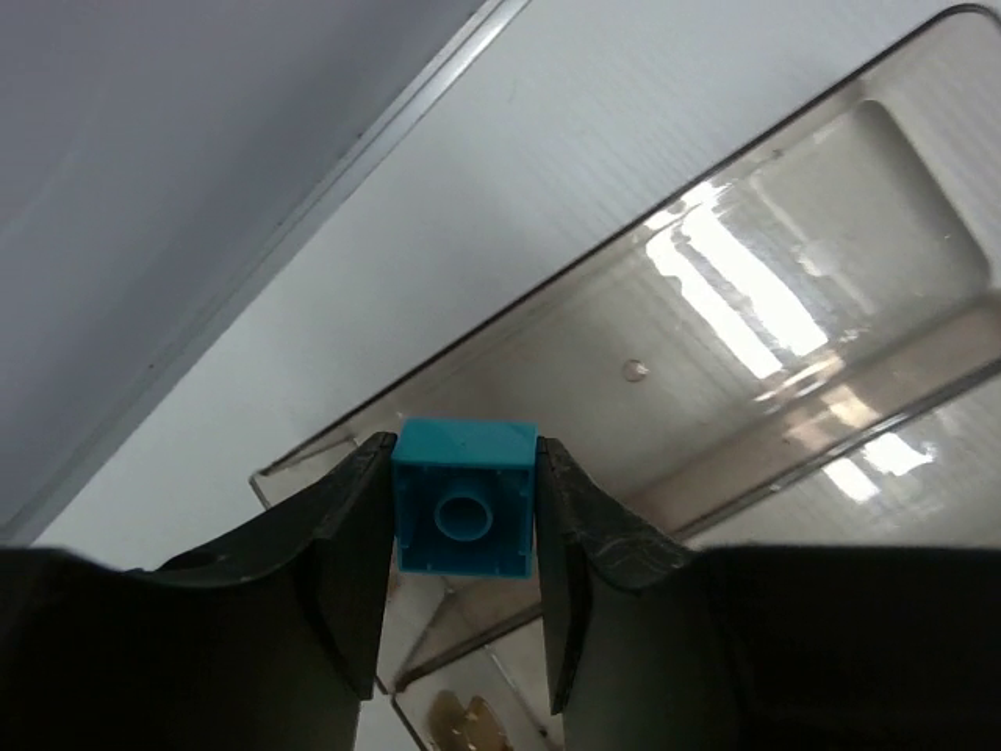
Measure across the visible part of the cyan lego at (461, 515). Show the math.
True size: about 3.5 cm
Edge pixels: (459, 573), (466, 422)
Size in pixels = sqrt((466 - 459)^2 + (573 - 422)^2) = 151 px
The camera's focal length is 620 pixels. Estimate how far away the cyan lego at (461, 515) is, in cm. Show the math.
Depth = focal length * true size / size in pixels = 620 * 3.5 / 151 = 14.4 cm
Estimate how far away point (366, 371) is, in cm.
24.6
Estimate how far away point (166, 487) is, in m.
0.275
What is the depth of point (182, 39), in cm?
17.8
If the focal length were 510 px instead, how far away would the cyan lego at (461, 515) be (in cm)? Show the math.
Depth = focal length * true size / size in pixels = 510 * 3.5 / 151 = 11.8 cm
